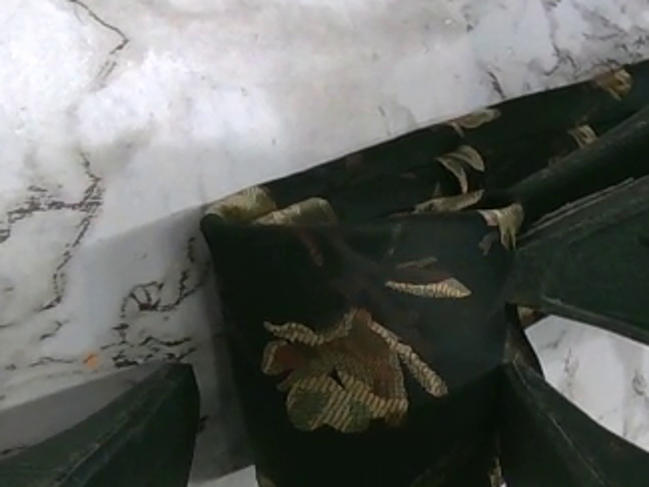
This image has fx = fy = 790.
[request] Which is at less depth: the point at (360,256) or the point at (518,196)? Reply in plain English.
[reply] The point at (360,256), by the look of it.
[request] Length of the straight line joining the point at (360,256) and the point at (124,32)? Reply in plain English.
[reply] 0.060 meters or so.
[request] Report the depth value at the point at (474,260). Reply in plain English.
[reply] It's roughly 0.140 meters from the lens.
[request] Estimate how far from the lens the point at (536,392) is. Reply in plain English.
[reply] Roughly 0.123 meters.
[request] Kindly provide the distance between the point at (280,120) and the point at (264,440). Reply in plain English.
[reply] About 0.069 meters.
